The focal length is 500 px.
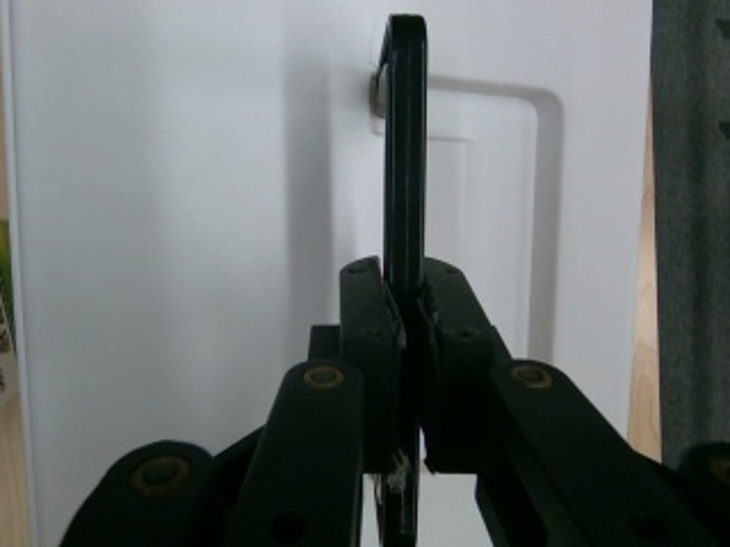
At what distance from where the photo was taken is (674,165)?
4.027 feet

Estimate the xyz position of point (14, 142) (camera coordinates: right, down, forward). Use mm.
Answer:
(-85, -32, 118)

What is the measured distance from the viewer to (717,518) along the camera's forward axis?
5.3 centimetres

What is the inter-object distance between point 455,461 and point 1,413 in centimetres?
30.1

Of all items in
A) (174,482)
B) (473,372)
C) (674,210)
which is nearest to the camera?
(174,482)

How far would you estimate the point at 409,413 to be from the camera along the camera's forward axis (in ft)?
0.289

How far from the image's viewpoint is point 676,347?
127.3cm

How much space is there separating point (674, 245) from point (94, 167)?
1.402 m

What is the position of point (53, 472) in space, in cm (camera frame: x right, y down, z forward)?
(-8.6, 5.5, 13.4)

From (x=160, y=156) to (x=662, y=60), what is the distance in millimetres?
1398

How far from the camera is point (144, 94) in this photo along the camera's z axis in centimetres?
12.7

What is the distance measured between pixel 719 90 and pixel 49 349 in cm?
157.7

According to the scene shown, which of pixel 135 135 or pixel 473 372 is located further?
pixel 135 135

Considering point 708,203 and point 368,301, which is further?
point 708,203

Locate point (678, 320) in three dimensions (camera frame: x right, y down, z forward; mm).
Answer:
(798, 119, 1269)

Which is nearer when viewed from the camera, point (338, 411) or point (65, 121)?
point (338, 411)

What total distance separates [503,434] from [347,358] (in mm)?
25

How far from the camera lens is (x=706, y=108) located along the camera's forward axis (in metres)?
1.250

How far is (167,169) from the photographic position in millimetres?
133

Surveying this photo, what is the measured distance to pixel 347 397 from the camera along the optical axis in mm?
68

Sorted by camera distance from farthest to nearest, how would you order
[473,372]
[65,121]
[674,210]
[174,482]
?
[674,210]
[65,121]
[473,372]
[174,482]

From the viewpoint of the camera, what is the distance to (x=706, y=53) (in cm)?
123.9

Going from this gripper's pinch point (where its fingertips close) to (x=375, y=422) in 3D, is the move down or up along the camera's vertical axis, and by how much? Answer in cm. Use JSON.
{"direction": "down", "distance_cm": 1.7}

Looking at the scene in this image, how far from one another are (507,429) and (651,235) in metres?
0.412

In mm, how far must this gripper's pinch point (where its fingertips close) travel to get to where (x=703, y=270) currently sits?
1457

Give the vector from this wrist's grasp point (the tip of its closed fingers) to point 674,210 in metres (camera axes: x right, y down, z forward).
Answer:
(0.761, -0.162, 1.125)

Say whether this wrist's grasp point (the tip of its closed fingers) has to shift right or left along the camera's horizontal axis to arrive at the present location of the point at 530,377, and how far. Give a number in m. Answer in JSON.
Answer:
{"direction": "right", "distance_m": 0.017}
